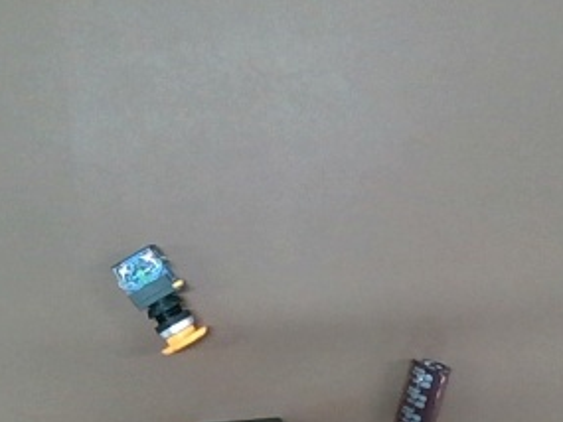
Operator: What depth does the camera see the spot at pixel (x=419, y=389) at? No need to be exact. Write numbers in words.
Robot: twenty-three inches
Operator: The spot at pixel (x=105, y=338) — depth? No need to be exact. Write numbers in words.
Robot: twenty-four inches
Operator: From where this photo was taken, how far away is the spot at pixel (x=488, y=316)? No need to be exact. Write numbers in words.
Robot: twenty-four inches
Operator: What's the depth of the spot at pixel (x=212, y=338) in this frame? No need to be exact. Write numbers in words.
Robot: twenty-four inches
